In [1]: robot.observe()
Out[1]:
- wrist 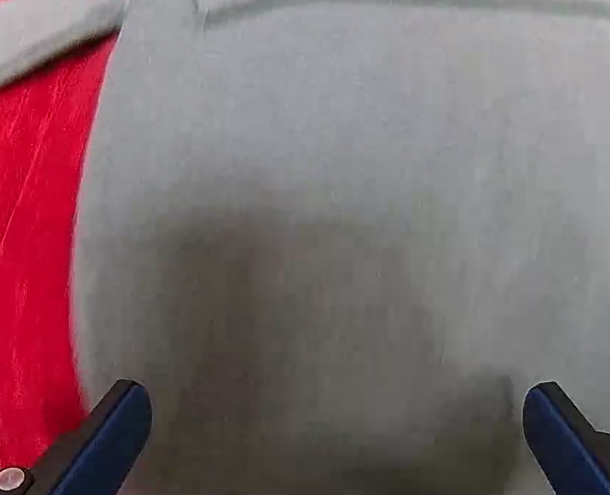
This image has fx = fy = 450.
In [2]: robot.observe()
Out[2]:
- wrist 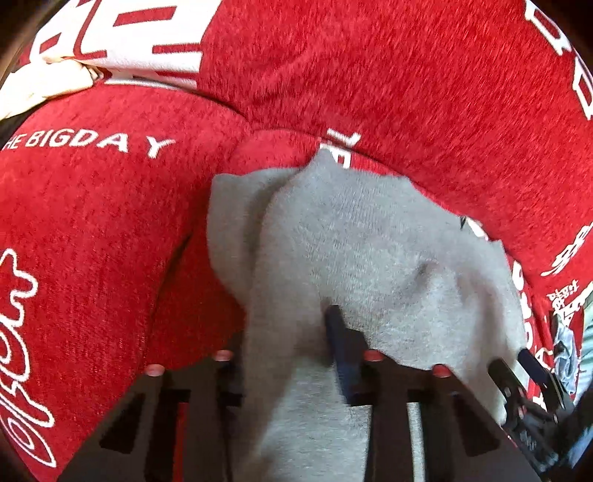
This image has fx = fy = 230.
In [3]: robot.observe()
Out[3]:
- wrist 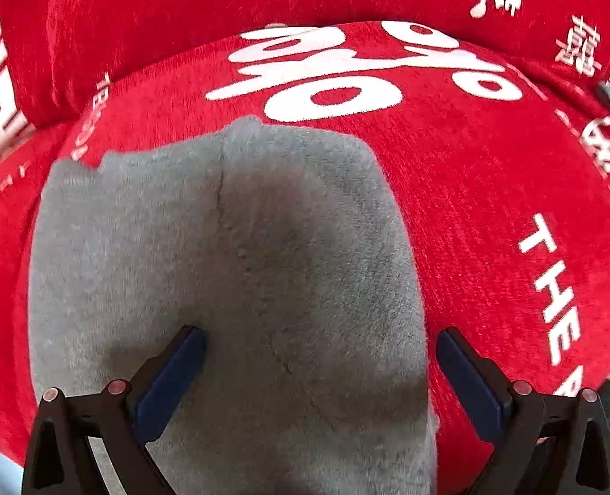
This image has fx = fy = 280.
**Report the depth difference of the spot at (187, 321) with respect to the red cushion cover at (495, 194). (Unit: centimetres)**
About -6.0 centimeters.

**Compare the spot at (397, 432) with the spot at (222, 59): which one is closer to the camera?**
The spot at (397, 432) sits closer.

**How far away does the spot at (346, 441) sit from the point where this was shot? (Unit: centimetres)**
Around 8.1 centimeters.

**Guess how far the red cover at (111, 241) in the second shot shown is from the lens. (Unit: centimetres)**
Somewhere near 12.5 centimeters.

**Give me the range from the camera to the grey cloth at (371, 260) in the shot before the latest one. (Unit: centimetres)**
I'd say 15.4 centimeters.

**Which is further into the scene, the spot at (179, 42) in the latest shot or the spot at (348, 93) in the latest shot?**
The more distant is the spot at (179, 42) in the latest shot.

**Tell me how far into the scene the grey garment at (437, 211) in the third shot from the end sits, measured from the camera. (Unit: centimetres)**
Maybe 14.0 centimeters.

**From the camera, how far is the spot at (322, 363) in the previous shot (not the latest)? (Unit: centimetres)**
That's 10.5 centimeters.

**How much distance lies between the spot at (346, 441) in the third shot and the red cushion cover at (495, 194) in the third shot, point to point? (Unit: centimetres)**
approx 18.3 centimeters

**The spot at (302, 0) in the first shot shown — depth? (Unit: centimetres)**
The camera is 19.1 centimeters from the spot at (302, 0) in the first shot shown.

